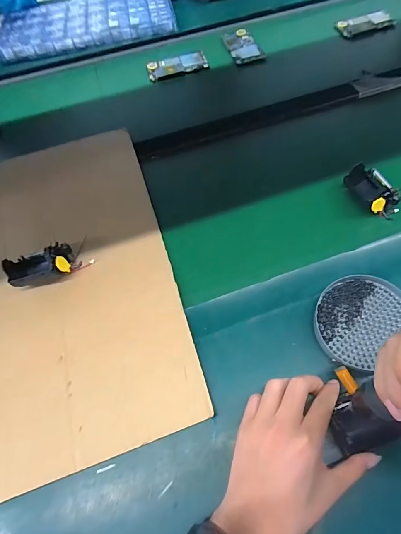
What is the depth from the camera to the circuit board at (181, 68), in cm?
65.8
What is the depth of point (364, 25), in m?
0.694
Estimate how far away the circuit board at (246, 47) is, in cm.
67.7
